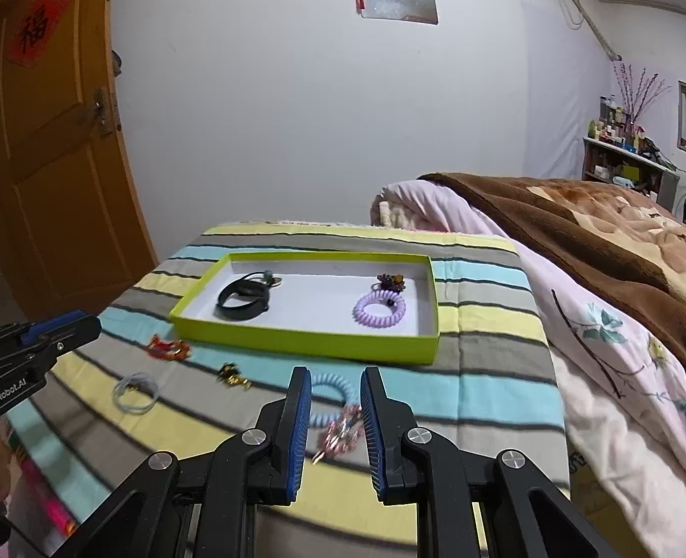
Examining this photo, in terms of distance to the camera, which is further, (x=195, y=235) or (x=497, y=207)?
(x=195, y=235)

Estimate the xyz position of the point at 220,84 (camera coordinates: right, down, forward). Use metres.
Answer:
(-0.504, -0.834, 1.047)

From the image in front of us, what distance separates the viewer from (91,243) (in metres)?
0.938

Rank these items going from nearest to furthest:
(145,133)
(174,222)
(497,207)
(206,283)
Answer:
(206,283), (497,207), (145,133), (174,222)

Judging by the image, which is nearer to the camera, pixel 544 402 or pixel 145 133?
pixel 544 402

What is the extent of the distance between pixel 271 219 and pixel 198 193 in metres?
0.371

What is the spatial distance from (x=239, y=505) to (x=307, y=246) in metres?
0.450

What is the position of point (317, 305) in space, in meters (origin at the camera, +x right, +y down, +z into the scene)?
(-0.029, 0.030, 0.352)

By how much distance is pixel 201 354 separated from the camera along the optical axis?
0.294 meters

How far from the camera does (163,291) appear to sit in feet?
1.339

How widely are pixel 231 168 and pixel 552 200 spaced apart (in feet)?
4.046

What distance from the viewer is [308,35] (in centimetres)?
102.2

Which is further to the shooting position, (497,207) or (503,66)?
(503,66)

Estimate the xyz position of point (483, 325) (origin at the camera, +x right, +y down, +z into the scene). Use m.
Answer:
(0.146, 0.047, 0.296)

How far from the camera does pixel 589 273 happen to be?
467 mm

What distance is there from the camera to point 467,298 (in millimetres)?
340

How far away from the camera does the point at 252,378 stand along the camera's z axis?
26.6cm

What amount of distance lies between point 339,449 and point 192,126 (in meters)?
1.364

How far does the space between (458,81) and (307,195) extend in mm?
982

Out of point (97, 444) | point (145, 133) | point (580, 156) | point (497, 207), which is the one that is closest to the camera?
point (97, 444)

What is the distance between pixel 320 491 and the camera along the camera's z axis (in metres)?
0.174

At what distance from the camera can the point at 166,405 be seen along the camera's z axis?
0.776 feet

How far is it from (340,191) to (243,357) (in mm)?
1243
